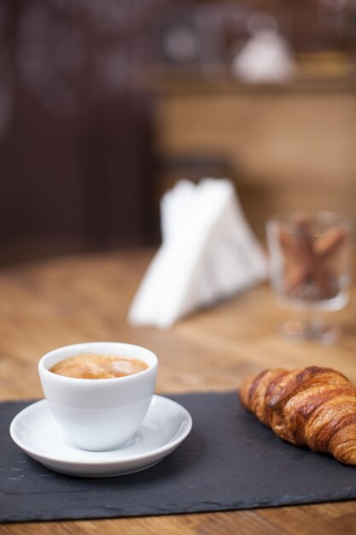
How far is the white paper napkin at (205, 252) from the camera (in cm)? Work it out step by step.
Edges: (184, 181), (184, 316)
True size ≈ 15.2 cm
Size in the image = 316 − 181 = 135 px
Focal length ≈ 1060 px
Depth = focal length × true size / size in the image = 1060 × 15.2 / 135 = 119.3 cm
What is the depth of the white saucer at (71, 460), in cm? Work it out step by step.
Edges: (10, 435), (192, 426)
True size ≈ 13.2 cm
Size in the image = √((192 − 10)² + (435 − 426)²) = 182 px
Depth = focal length × true size / size in the image = 1060 × 13.2 / 182 = 76.9 cm
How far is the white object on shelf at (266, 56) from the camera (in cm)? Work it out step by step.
Edges: (232, 63), (293, 63)
True size ≈ 24.9 cm
Size in the image = 293 − 232 = 61 px
Depth = focal length × true size / size in the image = 1060 × 24.9 / 61 = 432.7 cm
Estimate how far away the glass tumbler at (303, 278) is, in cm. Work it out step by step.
Edges: (309, 214), (308, 340)
True size ≈ 12.7 cm
Size in the image = √((309 − 308)² + (340 − 214)²) = 126 px
Depth = focal length × true size / size in the image = 1060 × 12.7 / 126 = 106.8 cm
